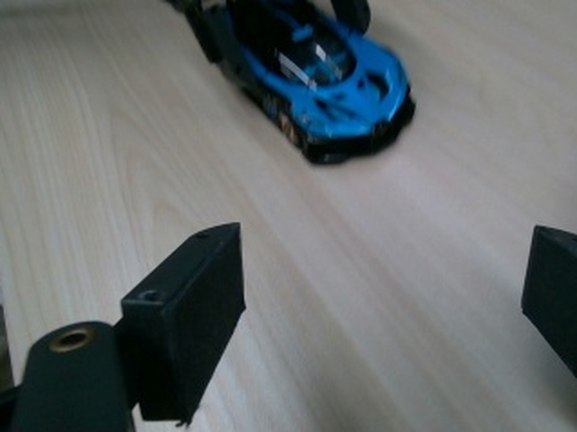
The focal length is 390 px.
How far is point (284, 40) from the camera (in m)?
0.203
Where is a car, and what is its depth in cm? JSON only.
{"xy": [324, 82], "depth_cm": 19.0}
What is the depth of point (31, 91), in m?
0.238
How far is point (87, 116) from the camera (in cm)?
22.1
